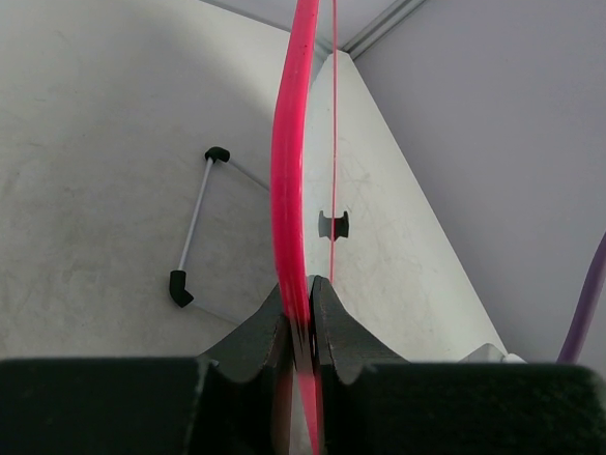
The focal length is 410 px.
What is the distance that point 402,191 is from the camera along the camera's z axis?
2.226 ft

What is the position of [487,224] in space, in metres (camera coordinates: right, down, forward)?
(0.346, -0.006, 0.757)

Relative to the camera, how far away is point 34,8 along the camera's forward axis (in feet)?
1.023

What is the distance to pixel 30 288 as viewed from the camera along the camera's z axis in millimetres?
222

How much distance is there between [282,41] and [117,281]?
479 millimetres

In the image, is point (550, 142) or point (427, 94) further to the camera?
point (427, 94)

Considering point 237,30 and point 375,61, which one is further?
point 375,61

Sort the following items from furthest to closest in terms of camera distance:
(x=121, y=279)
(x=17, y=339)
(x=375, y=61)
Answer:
(x=375, y=61) → (x=121, y=279) → (x=17, y=339)

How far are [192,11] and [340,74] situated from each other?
11.89 inches

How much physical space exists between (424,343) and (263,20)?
50.8cm

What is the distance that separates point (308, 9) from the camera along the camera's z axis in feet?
0.368

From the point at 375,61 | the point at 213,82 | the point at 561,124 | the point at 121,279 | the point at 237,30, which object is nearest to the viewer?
the point at 121,279

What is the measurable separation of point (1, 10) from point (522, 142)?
0.721 m

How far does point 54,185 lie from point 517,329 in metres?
0.791

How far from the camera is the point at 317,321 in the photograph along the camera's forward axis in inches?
3.95

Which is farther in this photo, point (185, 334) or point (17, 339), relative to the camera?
point (185, 334)

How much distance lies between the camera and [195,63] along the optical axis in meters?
0.430

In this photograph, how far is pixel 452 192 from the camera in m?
0.781

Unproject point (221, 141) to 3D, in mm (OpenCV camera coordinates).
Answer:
(-80, -84, 400)

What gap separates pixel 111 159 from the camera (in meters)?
0.299

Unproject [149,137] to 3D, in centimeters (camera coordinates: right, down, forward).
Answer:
(-12.6, -7.4, 33.6)

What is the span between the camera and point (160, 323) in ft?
0.874

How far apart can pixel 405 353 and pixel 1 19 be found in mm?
473
